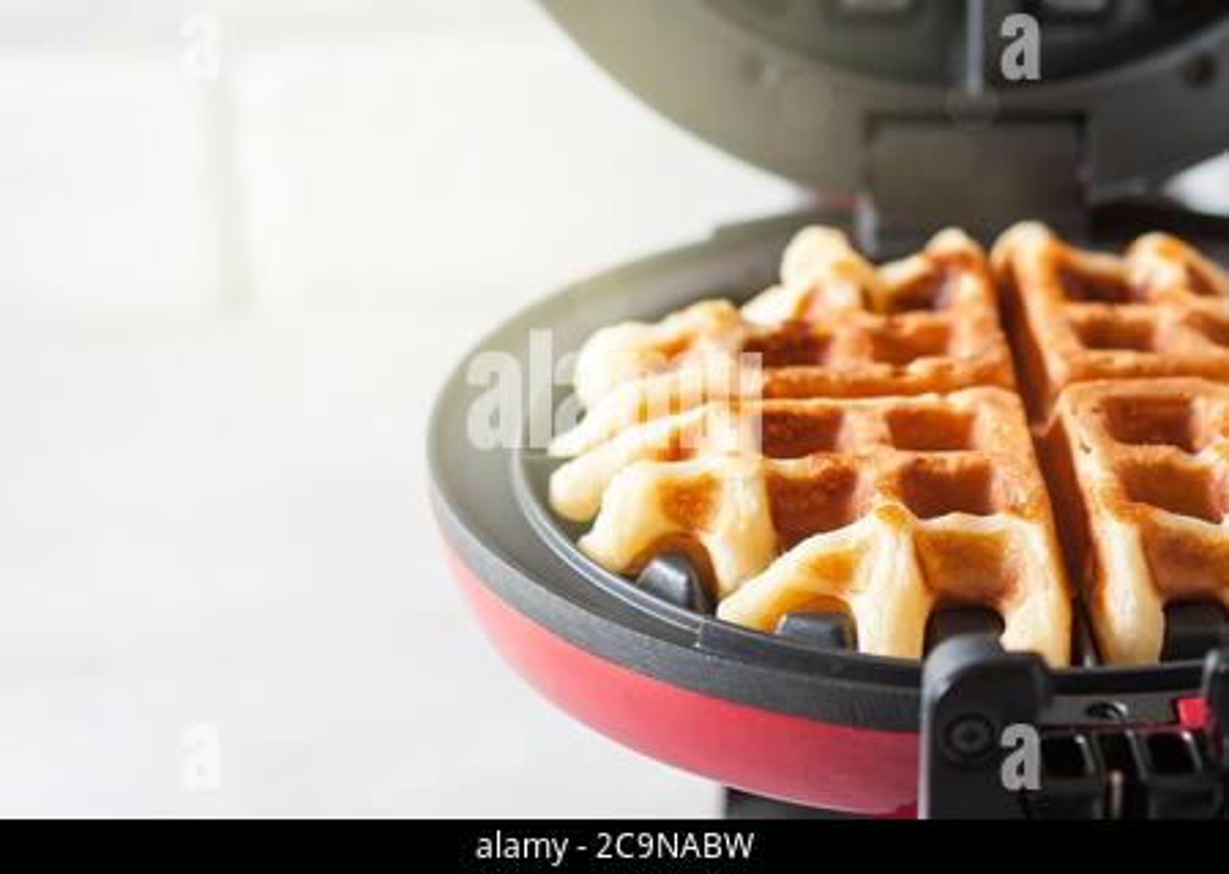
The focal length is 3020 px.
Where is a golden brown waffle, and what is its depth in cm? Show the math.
Location: (837, 514)
Edge pixels: (553, 482), (1055, 542)
Apparent span = √((1055 − 553)² + (542 − 482)²) = 506 px
Actual span ≈ 8.8 cm
Depth = focal length × actual span / apparent span = 3020 × 8.8 / 506 = 52.5 cm
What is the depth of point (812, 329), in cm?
58.1
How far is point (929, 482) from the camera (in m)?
0.533
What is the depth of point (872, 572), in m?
0.504
